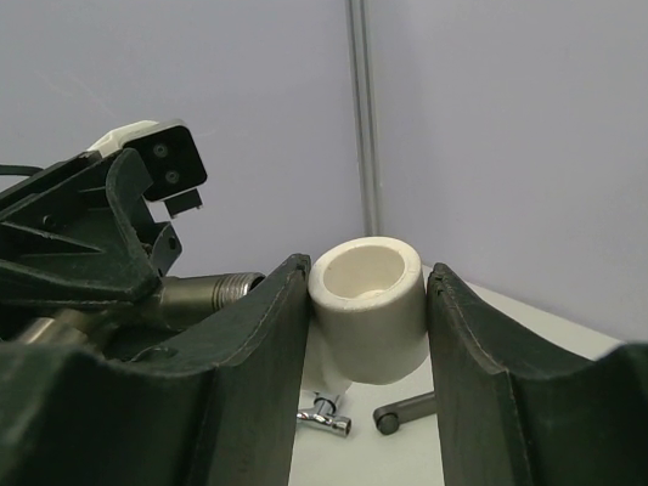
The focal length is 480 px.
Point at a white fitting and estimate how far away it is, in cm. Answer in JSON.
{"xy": [367, 321], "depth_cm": 12.3}
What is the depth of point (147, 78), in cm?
66.3
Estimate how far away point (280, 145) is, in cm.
81.7
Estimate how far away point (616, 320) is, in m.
0.65
